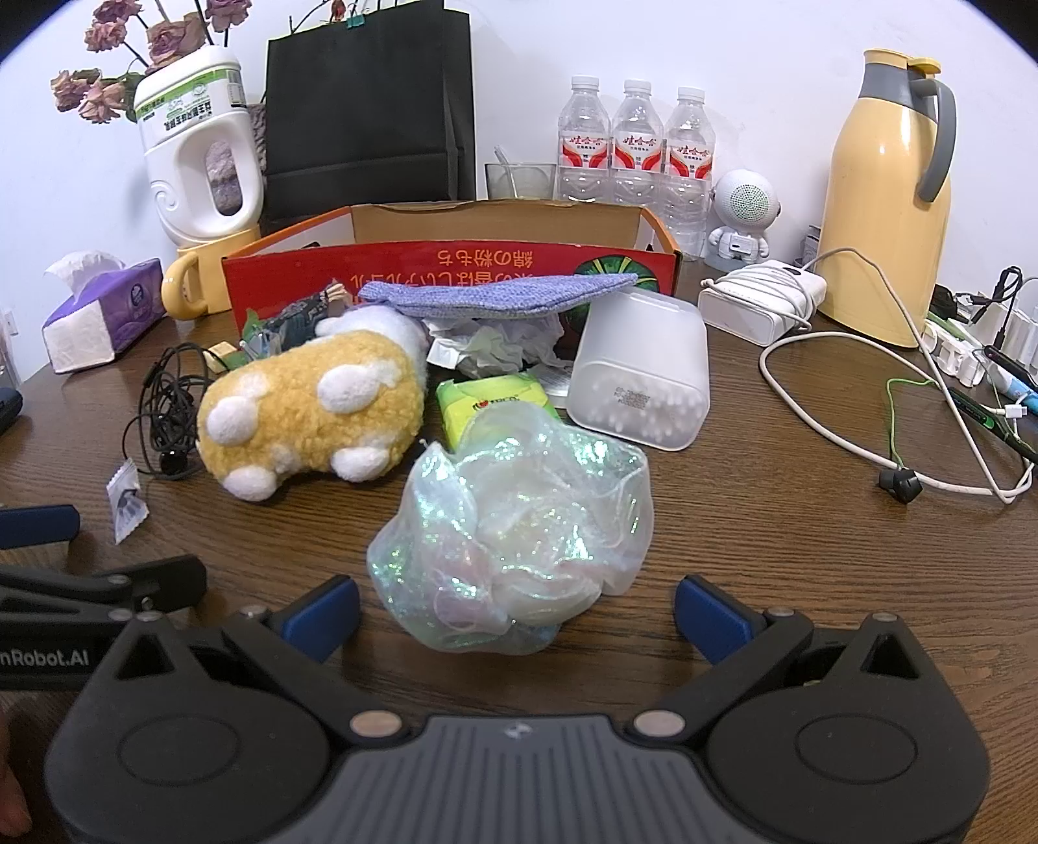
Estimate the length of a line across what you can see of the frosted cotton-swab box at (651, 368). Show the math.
Real size ~ 6.2 cm
Edges: (578, 348), (709, 385)
Apparent size = sqrt((709 - 578)**2 + (385 - 348)**2) = 136 px
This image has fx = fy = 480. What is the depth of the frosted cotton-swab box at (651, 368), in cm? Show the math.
Distance from the camera = focal length * real size / apparent size = 480 * 6.2 / 136 = 21.9 cm
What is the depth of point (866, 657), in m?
0.063
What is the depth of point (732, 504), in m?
0.194
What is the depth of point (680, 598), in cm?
13.2
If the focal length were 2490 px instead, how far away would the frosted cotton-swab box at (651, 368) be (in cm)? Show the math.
Distance from the camera = focal length * real size / apparent size = 2490 * 6.2 / 136 = 113.5 cm
